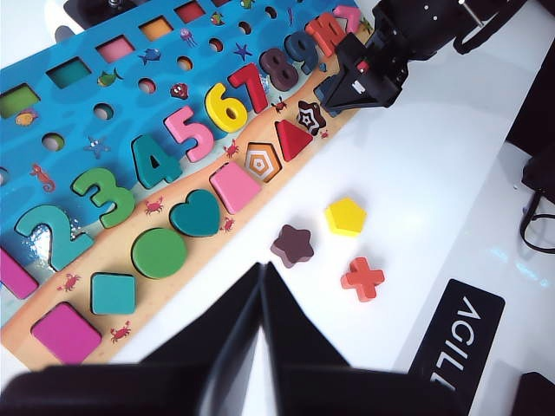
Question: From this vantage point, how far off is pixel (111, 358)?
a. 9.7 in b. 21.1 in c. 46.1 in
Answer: a

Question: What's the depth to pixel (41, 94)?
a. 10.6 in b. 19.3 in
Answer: a

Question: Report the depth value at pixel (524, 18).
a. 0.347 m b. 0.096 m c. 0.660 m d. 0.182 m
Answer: c

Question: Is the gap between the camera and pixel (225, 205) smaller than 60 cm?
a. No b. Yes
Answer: b

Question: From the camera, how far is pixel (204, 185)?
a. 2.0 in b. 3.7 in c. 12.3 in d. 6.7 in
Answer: c

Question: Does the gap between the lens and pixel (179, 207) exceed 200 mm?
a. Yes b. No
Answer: a

